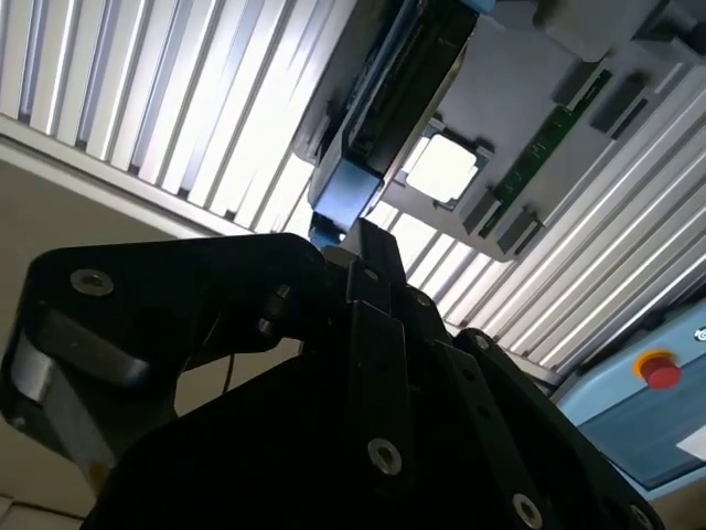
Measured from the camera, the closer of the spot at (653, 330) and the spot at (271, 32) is the spot at (271, 32).
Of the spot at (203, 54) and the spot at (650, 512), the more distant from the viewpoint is the spot at (203, 54).
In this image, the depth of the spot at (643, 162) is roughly 33.6cm.
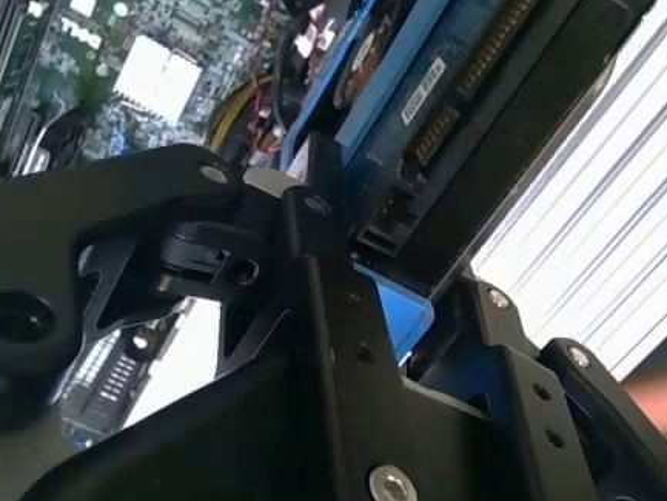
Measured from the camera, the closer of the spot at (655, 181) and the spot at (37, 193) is the spot at (37, 193).
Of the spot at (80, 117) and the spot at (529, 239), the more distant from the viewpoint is the spot at (529, 239).
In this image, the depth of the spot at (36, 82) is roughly 39.8cm.
